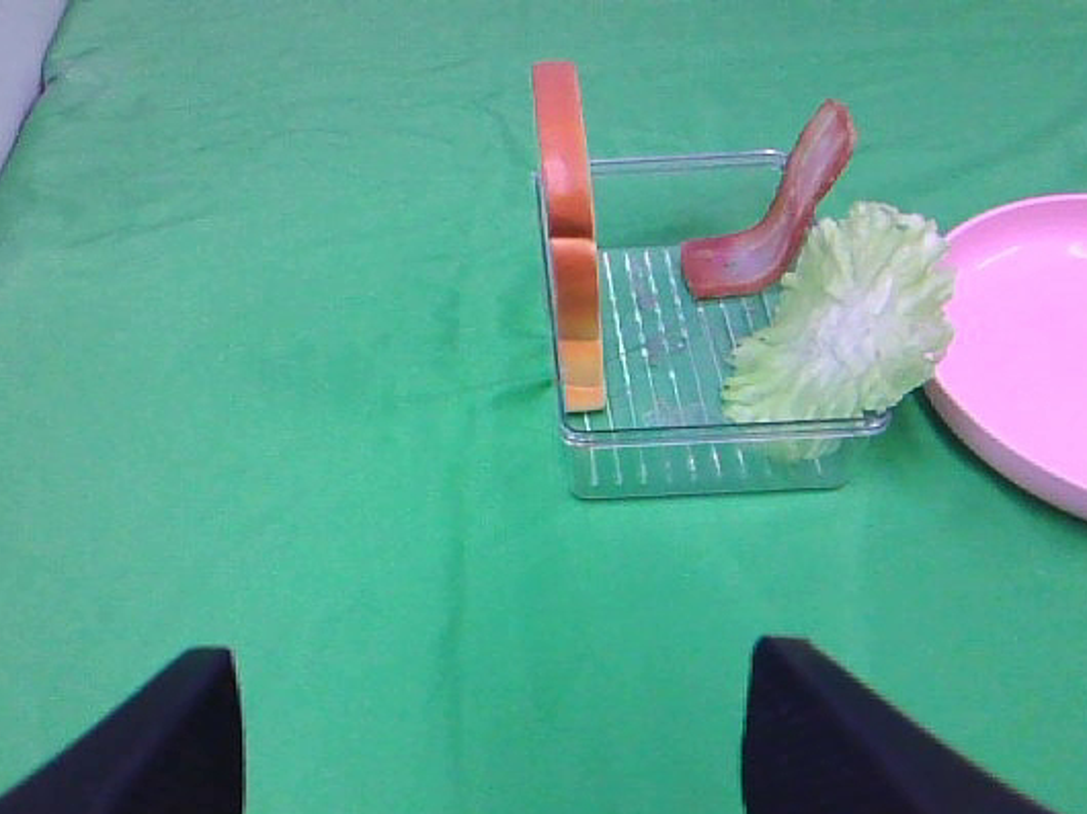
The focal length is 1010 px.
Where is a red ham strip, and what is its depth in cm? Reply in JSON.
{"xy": [772, 216], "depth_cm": 53.0}
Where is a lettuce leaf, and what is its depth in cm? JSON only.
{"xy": [854, 320], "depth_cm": 44.0}
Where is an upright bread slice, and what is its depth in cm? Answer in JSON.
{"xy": [567, 226], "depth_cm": 40.3}
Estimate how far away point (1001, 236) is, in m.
0.518
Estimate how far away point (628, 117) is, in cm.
64.1
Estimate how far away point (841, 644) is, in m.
0.396
